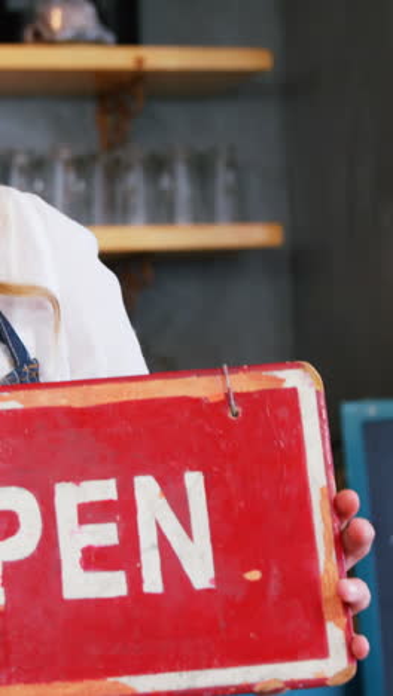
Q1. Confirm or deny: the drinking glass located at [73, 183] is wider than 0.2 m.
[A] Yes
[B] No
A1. B

